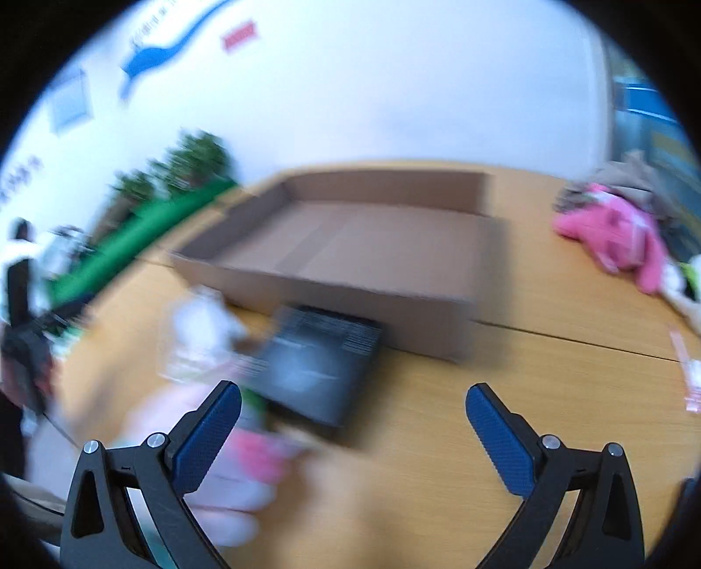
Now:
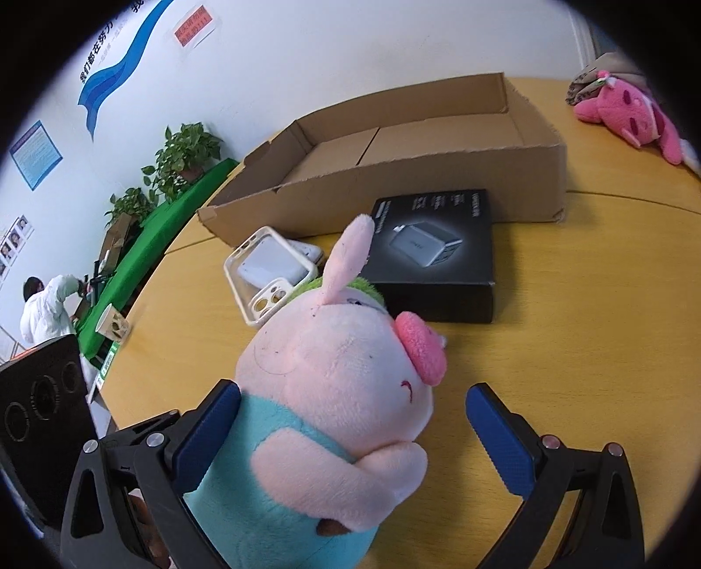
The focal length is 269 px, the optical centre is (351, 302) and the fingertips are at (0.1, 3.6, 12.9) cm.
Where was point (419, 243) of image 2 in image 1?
[305, 368]
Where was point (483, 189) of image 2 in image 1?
[385, 323]
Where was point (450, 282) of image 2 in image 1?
[308, 414]
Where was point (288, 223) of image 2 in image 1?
[230, 292]
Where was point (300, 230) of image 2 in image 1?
[240, 301]
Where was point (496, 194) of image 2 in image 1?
[398, 328]
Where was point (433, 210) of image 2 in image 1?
[334, 337]
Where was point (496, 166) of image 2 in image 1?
[400, 307]
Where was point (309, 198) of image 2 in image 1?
[246, 281]
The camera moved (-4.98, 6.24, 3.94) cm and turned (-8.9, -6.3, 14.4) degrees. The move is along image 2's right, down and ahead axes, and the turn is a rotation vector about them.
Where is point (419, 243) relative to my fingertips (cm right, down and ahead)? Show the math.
In image 1: (305, 368)
Lens distortion: small
Corrected for the turn = (305, 368) rotated by (8.9, 6.3, -14.4) degrees = (348, 330)
Parallax in y = 330 - 243 = 87 px
Pixels from centre = 330 - 302 = 28 px
Depth = (focal length × move down - pixels from centre × move ahead) / parallax = (269 × 6.24 - 28 × 3.94) / 87 = (1678.56 - 110.32) / 87 = 1568.24 / 87 = 18.0 cm
Right of the camera ≈ 4.7 cm
Down from the camera ≈ -4.2 cm
Offset = (right, down, depth) - fingertips = (4.7, -4.2, 18.0) - (0.1, 3.6, 12.9) = (4.6, -7.8, 5.1) cm
Between the fingers? no
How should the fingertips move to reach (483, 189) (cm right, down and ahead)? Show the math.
In image 1: (385, 323)
Lens distortion: too large to triangulate
Estimated depth ≈ 18.2 cm
Right of the camera ≈ 10.5 cm
Down from the camera ≈ -9.0 cm
Offset = (right, down, depth) - fingertips = (10.5, -9.0, 18.2) - (0.1, 3.6, 12.9) = (10.4, -12.6, 5.3) cm
Between the fingers? no
